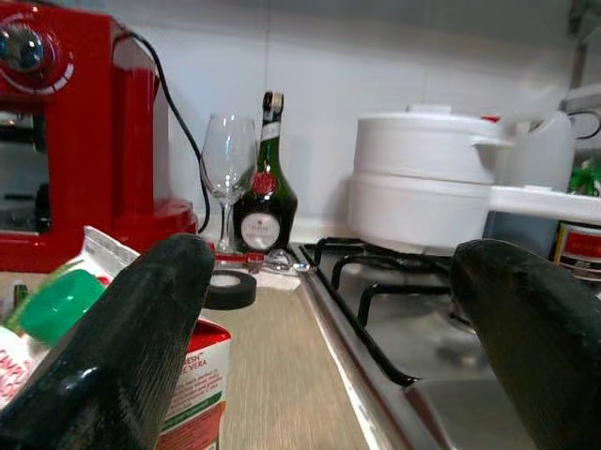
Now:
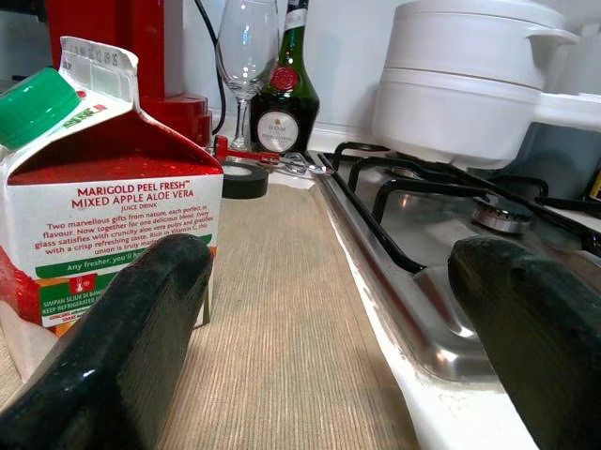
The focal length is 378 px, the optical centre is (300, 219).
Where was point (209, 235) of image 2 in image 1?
[219, 392]
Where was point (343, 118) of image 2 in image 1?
[319, 208]
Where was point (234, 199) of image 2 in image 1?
[226, 310]
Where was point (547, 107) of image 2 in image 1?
[500, 198]
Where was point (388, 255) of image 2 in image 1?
[378, 367]
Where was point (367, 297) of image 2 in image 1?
[363, 417]
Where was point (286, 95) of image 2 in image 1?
[266, 197]
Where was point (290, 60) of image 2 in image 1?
[268, 167]
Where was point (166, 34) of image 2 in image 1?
[155, 155]
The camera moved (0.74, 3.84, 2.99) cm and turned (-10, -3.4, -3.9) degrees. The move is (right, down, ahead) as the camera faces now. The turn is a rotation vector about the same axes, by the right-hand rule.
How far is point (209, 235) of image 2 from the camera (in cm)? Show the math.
In image 1: (219, 392)
Lens distortion: small
Corrected for the turn = (219, 392) rotated by (10, 3.4, 3.9) degrees = (238, 311)
Shift in y = 311 − 235 = 76 px
Pixels from centre = 311 − 219 = 92 px
Depth = (focal length × move down − pixels from centre × move ahead) / shift = (378 × 3.84 − 92 × 2.99) / 76 = (1451.52 − 275.08) / 76 = 1176.44 / 76 = 15.5 cm
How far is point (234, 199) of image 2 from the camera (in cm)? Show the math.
In image 1: (226, 310)
Lens distortion: small
Corrected for the turn = (226, 310) rotated by (10, 3.4, 3.9) degrees = (247, 238)
Shift in y = 238 − 199 = 39 px
Pixels from centre = 238 − 219 = 19 px
Depth = (focal length × move down − pixels from centre × move ahead) / shift = (378 × 3.84 − 19 × 2.99) / 39 = (1451.52 − 56.81) / 39 = 1394.71 / 39 = 35.8 cm
